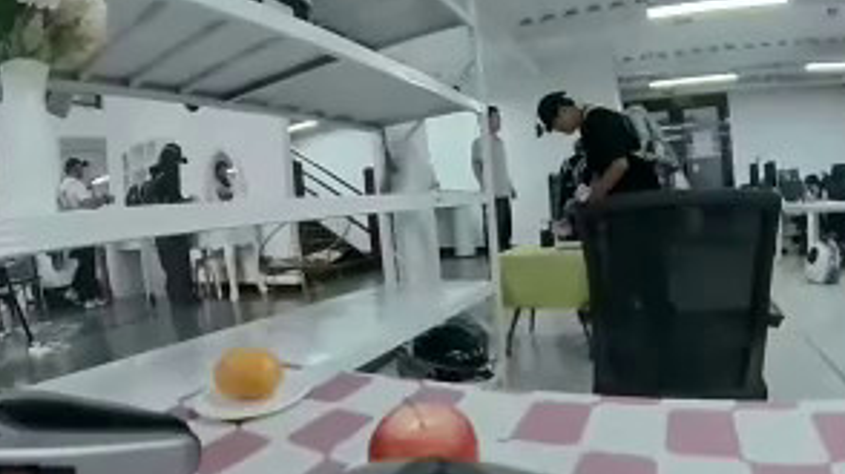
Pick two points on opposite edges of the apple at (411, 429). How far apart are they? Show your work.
Actual size: about 6.7 cm
Edges: (375, 429), (472, 429)
Size in pixels = 472 - 375 = 97 px
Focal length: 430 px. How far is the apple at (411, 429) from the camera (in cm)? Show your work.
Depth = focal length * actual size / size in pixels = 430 * 6.7 / 97 = 29.7 cm
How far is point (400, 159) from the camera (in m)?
2.166
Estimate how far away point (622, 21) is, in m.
3.795
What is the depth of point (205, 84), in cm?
116.5
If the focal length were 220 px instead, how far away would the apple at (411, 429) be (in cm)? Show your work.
Depth = focal length * actual size / size in pixels = 220 * 6.7 / 97 = 15.2 cm
